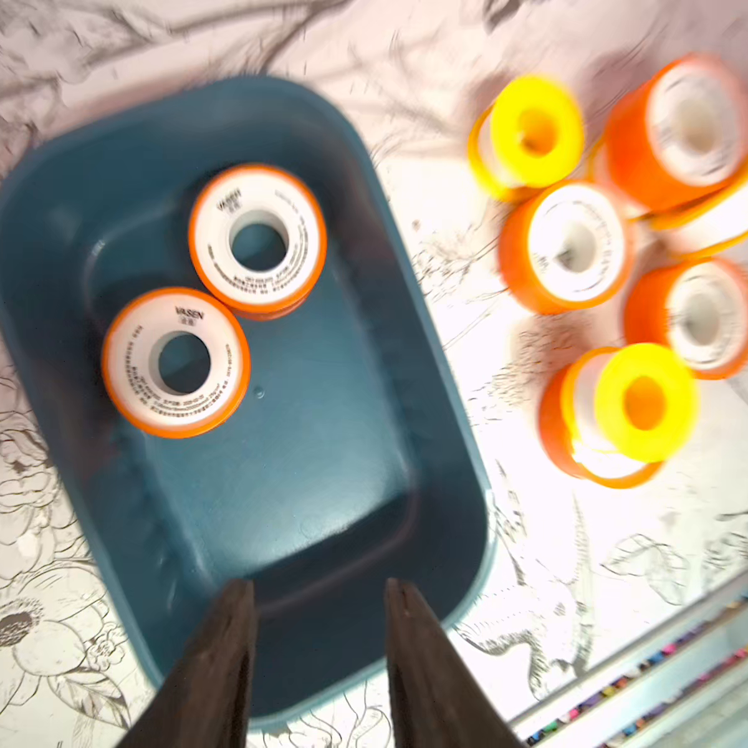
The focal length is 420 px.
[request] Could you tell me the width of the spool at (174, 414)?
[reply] 7.0 centimetres
